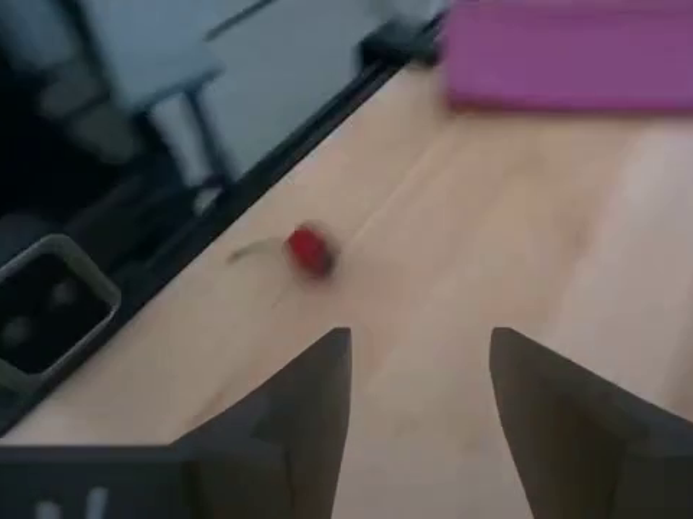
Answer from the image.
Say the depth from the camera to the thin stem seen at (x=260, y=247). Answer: The depth is 22.5 centimeters.
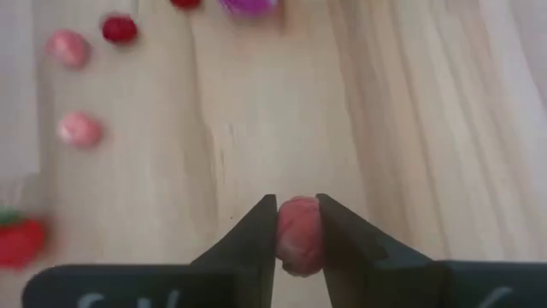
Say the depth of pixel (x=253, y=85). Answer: The depth is 22.2 centimeters.
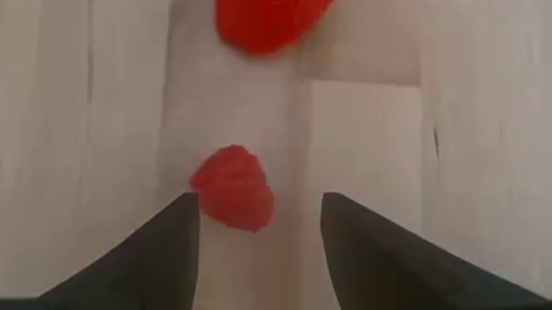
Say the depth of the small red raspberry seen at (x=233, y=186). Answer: The depth is 12.9 centimeters.
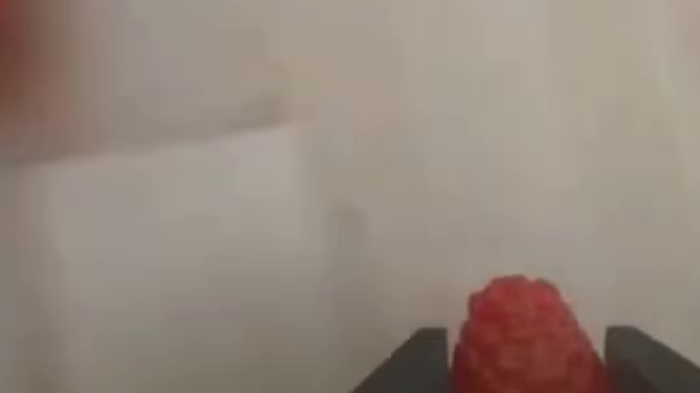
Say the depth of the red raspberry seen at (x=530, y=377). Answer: The depth is 9.1 centimeters.
